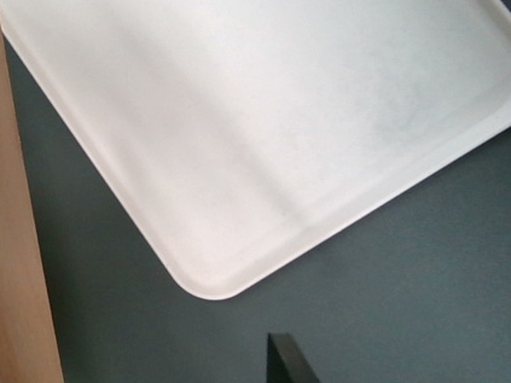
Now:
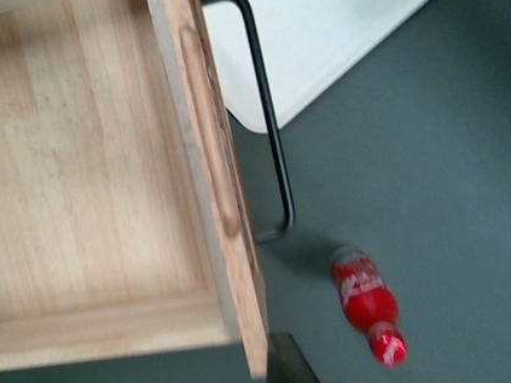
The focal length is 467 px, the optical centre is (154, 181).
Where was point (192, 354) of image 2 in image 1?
out of view
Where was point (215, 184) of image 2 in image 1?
out of view
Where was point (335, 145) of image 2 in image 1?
[320, 335]
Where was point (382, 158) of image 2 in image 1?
[396, 372]
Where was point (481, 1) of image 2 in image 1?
out of view
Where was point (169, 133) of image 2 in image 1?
out of view
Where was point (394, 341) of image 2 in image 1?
out of view
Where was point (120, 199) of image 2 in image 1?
out of view
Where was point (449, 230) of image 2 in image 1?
out of view
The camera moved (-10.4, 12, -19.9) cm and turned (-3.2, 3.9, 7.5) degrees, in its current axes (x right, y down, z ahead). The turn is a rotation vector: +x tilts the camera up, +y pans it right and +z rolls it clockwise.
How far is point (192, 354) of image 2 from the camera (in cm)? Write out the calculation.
Match in image 1: out of view, so can't triangulate
Depth by eye ≈ 64.7 cm
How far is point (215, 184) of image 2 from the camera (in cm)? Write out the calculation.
Match in image 1: out of view, so can't triangulate
Depth by eye ≈ 28.7 cm
